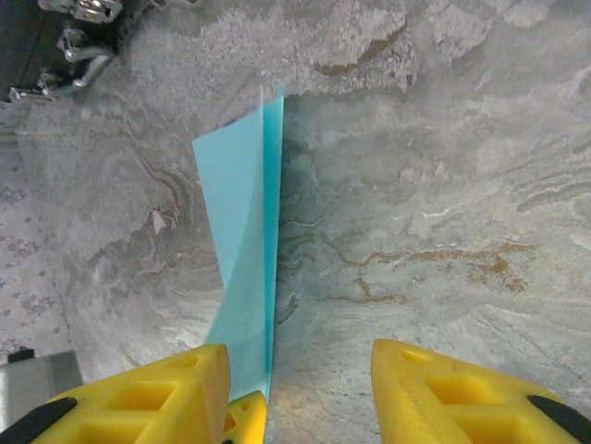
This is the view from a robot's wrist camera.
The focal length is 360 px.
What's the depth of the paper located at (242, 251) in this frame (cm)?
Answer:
19.1 cm
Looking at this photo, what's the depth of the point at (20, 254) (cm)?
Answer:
68.4 cm
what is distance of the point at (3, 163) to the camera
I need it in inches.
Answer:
28.1 in
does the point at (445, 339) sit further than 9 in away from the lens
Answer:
nope
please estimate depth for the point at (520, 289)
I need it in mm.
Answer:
103 mm
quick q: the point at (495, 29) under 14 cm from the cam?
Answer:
yep
